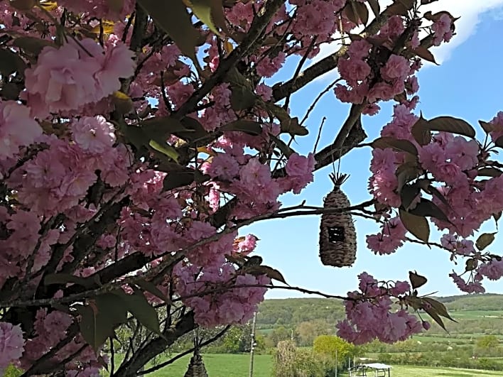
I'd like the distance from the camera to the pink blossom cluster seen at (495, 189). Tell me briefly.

Roughly 160 cm.

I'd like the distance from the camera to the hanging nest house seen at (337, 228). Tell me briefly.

Roughly 226 cm.

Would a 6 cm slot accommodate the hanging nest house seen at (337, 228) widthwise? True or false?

false

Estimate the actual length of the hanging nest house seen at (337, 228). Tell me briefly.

I'd put the hanging nest house seen at (337, 228) at 24 cm.

